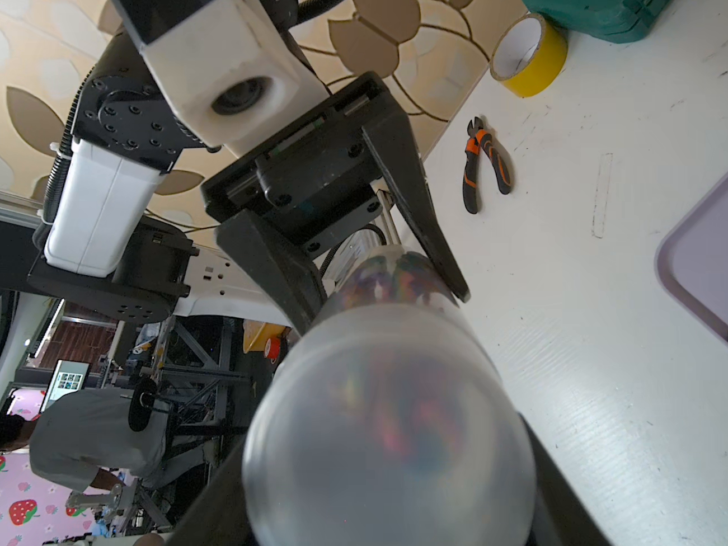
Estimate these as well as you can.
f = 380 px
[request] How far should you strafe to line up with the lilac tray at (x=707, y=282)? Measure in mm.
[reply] 263 millimeters to the right
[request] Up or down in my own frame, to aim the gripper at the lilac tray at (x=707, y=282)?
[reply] down
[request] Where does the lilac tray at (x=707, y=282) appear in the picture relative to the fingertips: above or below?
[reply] above
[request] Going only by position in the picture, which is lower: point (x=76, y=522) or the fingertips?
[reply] point (x=76, y=522)
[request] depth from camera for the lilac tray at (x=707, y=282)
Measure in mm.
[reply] 301 millimeters
